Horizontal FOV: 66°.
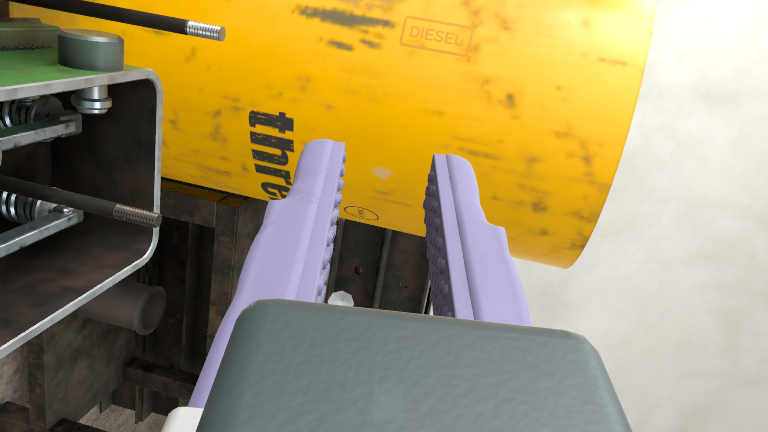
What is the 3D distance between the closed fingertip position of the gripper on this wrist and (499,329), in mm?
120

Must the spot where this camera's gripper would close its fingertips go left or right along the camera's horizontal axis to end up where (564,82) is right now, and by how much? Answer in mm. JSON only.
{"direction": "right", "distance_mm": 218}

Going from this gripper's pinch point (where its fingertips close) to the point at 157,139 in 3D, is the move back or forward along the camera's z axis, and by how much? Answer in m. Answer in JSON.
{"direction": "forward", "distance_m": 0.216}

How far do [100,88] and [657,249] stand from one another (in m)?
2.522

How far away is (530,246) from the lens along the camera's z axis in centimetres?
85.9

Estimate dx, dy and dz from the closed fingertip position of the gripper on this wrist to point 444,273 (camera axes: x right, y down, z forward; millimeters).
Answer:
(12, 23, -48)

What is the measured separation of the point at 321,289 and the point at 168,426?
41mm

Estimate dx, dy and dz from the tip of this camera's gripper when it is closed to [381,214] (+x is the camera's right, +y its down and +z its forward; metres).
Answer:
(-0.004, 0.010, 0.729)

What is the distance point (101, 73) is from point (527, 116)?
530mm

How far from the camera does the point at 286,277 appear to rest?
105 millimetres

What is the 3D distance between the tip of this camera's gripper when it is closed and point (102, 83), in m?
0.222

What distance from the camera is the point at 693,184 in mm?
2380

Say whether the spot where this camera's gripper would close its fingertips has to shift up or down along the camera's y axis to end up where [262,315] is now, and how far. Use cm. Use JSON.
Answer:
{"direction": "down", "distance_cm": 2.0}

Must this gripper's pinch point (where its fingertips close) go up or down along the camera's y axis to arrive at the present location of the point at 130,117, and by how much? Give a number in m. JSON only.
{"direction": "up", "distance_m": 0.052}

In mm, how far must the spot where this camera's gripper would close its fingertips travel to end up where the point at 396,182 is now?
655

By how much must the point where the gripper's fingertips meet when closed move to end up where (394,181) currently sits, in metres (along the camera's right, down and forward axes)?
(0.014, -0.036, 0.654)

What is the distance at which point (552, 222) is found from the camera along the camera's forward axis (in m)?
0.798

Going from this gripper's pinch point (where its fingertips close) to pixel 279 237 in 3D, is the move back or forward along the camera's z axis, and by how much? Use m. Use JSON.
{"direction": "back", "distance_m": 0.052}

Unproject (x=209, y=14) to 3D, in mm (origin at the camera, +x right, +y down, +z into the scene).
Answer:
(-231, -266, 786)

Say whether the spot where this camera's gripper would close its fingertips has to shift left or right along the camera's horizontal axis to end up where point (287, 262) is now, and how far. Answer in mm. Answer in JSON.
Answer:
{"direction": "left", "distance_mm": 18}
